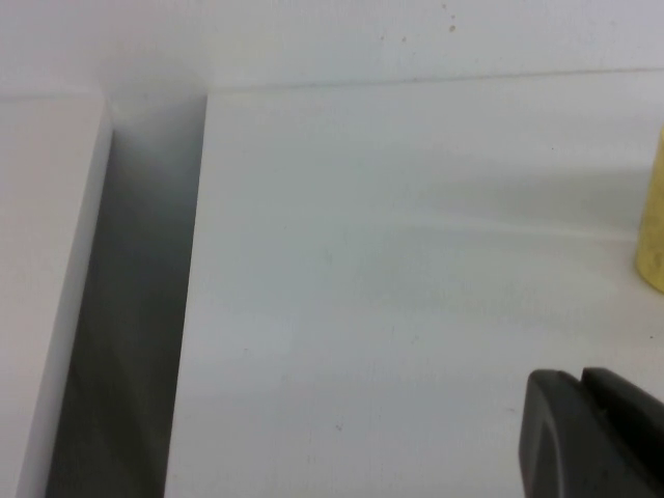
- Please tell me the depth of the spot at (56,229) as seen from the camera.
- Roughly 43.1 cm from the viewpoint.
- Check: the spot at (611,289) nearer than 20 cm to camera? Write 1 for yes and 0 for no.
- 0
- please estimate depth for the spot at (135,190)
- I'd estimate 65.6 cm.
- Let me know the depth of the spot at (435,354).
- About 33.5 cm.
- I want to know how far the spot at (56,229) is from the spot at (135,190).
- The distance is about 23.1 cm.
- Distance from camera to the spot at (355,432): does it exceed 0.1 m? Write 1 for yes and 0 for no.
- 1
